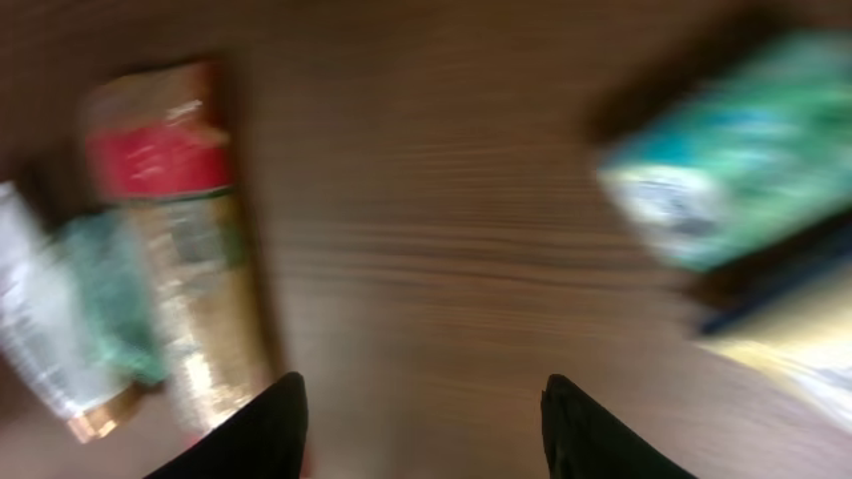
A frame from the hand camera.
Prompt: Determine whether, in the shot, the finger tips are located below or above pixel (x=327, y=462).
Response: Above.

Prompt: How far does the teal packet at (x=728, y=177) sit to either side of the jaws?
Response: Right: 10.8 cm.

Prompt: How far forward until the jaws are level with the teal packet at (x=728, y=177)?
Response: 7.6 cm.

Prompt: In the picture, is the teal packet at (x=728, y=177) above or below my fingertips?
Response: Above.

